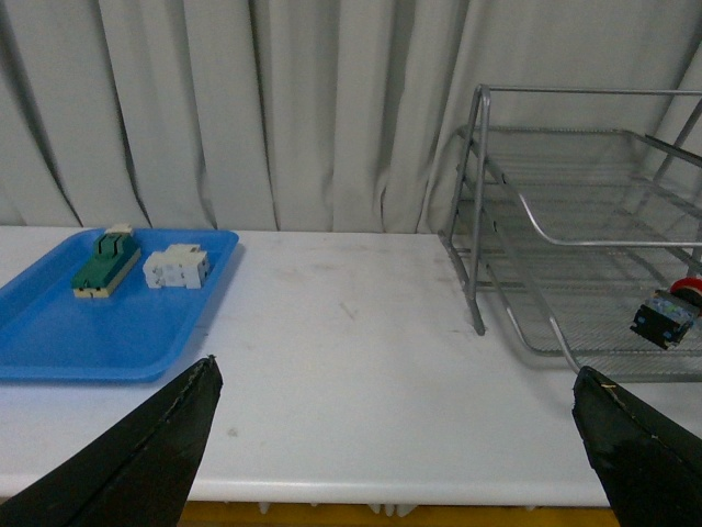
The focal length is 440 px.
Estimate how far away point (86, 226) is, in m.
0.754
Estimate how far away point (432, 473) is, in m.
0.364
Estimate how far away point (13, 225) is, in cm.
76.0
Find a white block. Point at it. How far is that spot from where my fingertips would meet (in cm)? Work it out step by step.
Where the fingertips would meet: at (389, 362), depth ≈ 10.2 cm
White block: at (179, 267), depth ≈ 58.0 cm
Forward = object depth - fingertip depth = 58.0 - 10.2 = 47.8 cm
Right of the fingertips ≈ -23.7 cm
Down from the fingertips ≈ -2.5 cm
Distance = √(forward² + right² + down²) = √(47.8² + (-23.7)² + (-2.5)²) = 53.4 cm
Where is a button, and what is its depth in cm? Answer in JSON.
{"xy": [666, 316], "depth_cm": 34.9}
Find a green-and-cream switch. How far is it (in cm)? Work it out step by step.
Pixel: (106, 262)
Edge pixels: (83, 297), (131, 230)
Size in pixels = √((131 - 83)² + (297 - 230)²) = 82 px
Actual size ≈ 11.8 cm
Depth = focal length · actual size / size in pixels = 440 · 11.8 / 82 = 63.3 cm
